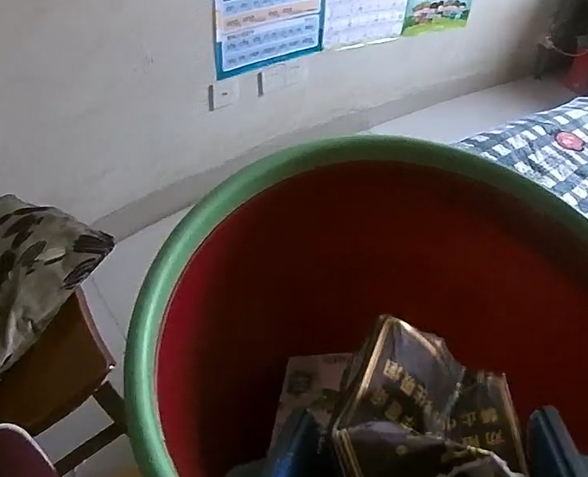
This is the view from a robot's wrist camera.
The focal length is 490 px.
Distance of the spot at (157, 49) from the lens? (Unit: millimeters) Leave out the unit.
1245
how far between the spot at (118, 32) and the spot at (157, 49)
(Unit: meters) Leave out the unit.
0.131
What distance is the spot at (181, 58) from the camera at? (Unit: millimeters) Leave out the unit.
1307
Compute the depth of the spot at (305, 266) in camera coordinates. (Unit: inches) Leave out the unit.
10.9
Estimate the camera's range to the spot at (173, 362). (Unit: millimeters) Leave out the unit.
192
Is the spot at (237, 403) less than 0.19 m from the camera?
no
